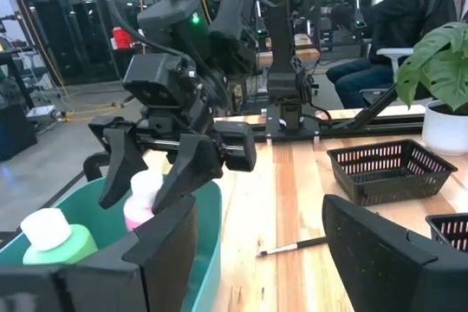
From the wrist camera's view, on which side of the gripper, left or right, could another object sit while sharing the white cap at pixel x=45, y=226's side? Left
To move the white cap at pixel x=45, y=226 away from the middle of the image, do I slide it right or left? Left
